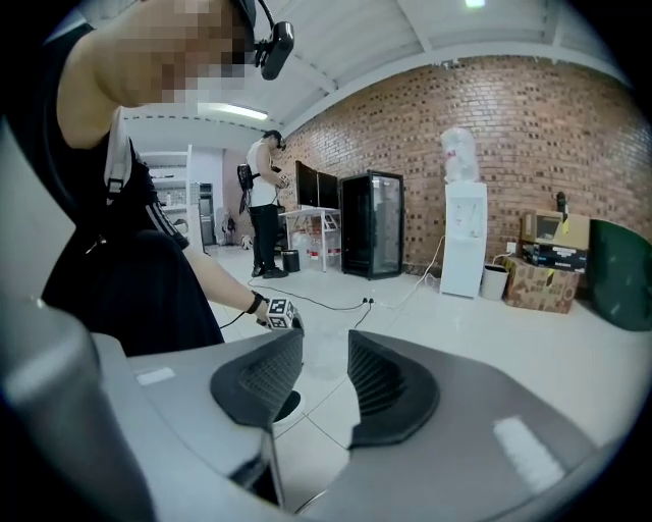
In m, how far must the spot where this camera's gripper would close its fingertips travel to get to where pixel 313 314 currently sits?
0.911

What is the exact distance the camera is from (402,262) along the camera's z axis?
165.4cm

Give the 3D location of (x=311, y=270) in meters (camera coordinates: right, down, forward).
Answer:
(-0.196, 0.191, 1.945)

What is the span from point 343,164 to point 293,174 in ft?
3.801

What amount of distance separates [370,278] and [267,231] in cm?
122.8

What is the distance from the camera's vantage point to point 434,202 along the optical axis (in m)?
1.308

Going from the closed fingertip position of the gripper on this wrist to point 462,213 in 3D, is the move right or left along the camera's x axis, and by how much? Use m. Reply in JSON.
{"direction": "right", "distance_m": 0.980}

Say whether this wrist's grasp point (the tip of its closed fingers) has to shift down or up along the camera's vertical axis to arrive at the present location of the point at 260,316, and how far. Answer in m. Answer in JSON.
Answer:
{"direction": "down", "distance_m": 0.149}

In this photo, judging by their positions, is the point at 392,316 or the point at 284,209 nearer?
the point at 392,316

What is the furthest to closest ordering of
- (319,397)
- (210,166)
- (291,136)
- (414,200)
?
(210,166) > (291,136) > (414,200) > (319,397)

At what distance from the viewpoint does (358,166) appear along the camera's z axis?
1788 mm

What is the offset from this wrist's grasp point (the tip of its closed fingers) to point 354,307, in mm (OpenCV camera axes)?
(194, 301, 905)

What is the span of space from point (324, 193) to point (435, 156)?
1.326 m

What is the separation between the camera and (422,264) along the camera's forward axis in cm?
150.5

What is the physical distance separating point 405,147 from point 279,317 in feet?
6.274

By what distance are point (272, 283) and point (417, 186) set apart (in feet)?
5.963

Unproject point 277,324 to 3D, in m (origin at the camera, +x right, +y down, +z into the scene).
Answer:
(-0.157, 0.221, 0.455)

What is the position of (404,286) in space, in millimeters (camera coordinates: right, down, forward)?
(704, 282, 1280)

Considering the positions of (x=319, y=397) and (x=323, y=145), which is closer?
(x=319, y=397)

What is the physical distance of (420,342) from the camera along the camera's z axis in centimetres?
61.9

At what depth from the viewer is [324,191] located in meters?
1.876

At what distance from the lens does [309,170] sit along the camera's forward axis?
5.273ft

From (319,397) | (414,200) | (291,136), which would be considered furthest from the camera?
(291,136)

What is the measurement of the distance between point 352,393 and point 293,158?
3.213m

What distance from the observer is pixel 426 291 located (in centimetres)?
114.2

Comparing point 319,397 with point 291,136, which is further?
point 291,136

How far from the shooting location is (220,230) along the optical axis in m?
5.264
